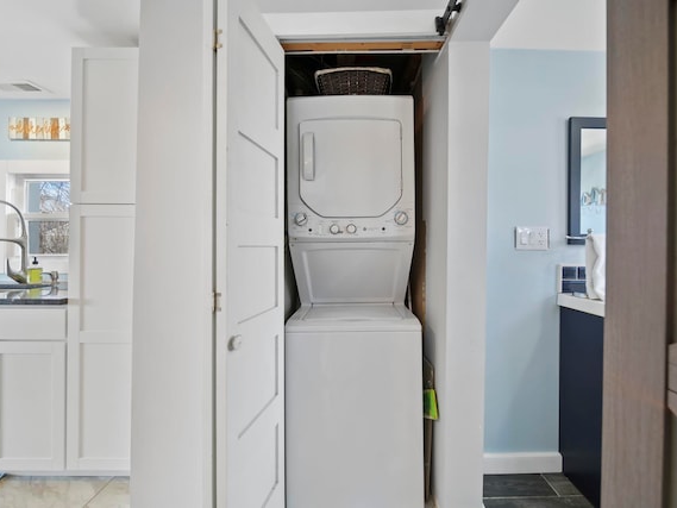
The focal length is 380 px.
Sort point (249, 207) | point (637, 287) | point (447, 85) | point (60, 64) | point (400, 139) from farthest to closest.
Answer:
point (60, 64) > point (400, 139) > point (447, 85) > point (249, 207) > point (637, 287)

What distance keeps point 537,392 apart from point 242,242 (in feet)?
6.19

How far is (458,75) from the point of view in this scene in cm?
162

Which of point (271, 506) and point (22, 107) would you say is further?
point (22, 107)

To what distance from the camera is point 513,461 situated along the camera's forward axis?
2152mm

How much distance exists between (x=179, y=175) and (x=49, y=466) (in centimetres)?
187

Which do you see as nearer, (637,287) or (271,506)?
(637,287)

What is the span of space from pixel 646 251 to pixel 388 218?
60.4 inches

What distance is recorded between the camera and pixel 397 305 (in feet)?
7.27

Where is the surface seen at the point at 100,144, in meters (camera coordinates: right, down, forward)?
(-1.18, -0.55, 1.98)

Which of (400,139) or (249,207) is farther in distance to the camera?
(400,139)

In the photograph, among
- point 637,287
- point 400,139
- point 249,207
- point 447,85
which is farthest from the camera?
point 400,139

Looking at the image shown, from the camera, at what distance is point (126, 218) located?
6.51ft

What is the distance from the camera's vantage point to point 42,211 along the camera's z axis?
3.01 m

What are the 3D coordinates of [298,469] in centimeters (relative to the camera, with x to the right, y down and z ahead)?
(-18, 98, 177)

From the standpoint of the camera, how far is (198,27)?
3.80ft

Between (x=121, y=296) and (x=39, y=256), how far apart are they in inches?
59.4

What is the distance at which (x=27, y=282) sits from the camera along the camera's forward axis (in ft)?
8.78

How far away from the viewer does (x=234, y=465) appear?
1235 millimetres

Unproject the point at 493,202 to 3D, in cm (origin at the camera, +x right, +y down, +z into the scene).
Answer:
(89, -29, 217)

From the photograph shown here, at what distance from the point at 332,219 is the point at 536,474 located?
6.03 ft

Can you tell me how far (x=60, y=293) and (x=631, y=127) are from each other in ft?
9.20

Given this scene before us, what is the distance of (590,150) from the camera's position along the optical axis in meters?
2.12
